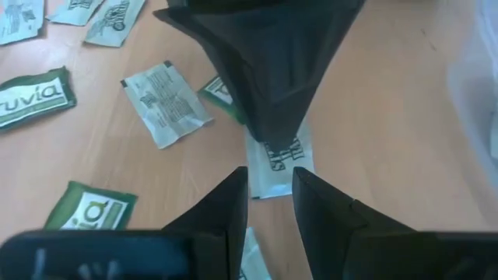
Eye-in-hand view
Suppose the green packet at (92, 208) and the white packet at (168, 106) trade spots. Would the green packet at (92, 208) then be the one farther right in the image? yes
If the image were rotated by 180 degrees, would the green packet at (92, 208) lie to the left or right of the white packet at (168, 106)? right
